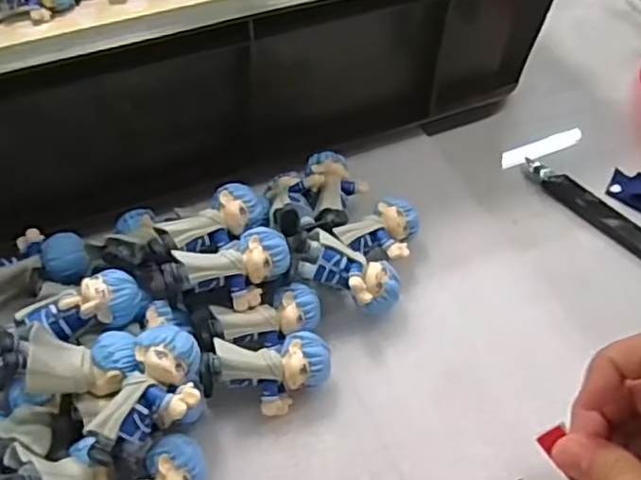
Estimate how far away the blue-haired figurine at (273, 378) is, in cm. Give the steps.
Edge pixels: (200, 379), (330, 368)
Real size: about 6.3 cm
Apparent size = sqrt((330 - 200)^2 + (379 - 368)^2) = 130 px
Focal length: about 660 px
Distance from the camera = focal length * real size / apparent size = 660 * 6.3 / 130 = 32.0 cm
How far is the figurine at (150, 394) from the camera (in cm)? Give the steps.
Edge pixels: (179, 326), (102, 464)
Real size: about 6.7 cm
Apparent size = sqrt((179 - 102)^2 + (464 - 326)^2) = 158 px
Distance from the camera = focal length * real size / apparent size = 660 * 6.7 / 158 = 28.0 cm
